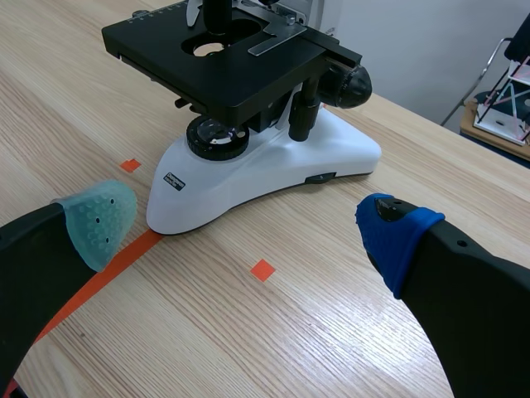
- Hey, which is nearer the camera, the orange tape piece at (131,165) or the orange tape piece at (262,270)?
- Comparing the orange tape piece at (131,165) and the orange tape piece at (262,270), the smaller distance from the camera belongs to the orange tape piece at (262,270).
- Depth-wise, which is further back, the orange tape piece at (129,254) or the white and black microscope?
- Looking at the orange tape piece at (129,254) and the white and black microscope, the one further back is the orange tape piece.
